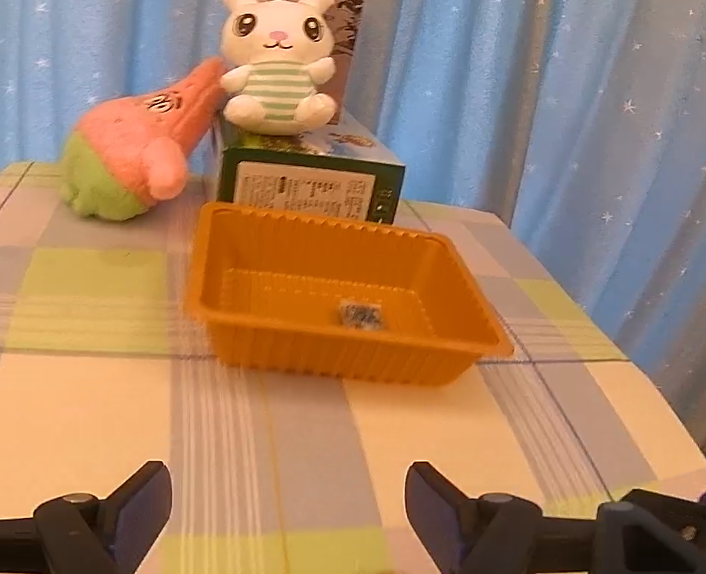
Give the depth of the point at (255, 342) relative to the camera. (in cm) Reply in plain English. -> From the viewpoint of this photo, the point at (255, 342) is 42.5 cm away.
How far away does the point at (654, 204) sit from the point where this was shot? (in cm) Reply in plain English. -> The depth of the point at (654, 204) is 93.8 cm.
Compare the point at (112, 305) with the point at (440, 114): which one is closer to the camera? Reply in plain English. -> The point at (112, 305) and the point at (440, 114) differ in depth, and the closer of them is the point at (112, 305).
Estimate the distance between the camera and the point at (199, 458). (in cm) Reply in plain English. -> Along the camera's viewing axis, the point at (199, 458) is 36.4 cm out.
